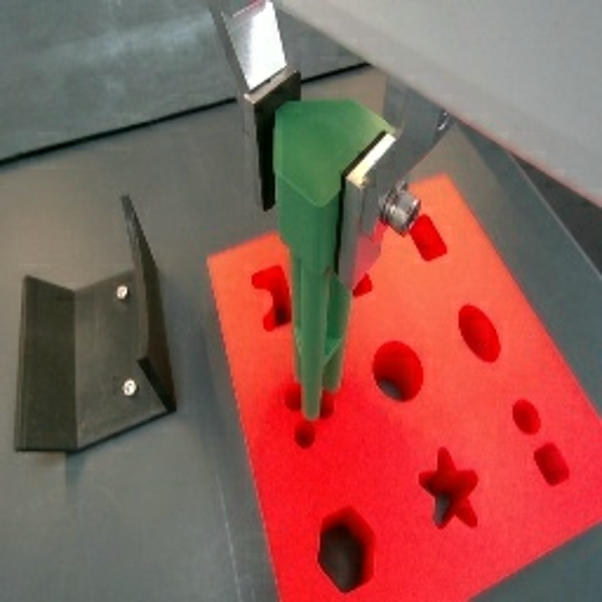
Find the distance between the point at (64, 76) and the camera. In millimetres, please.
428
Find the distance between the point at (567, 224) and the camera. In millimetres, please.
376
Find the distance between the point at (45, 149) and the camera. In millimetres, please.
435
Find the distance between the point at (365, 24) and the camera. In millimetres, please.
77
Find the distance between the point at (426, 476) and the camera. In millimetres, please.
236
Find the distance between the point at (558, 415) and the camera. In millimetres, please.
246
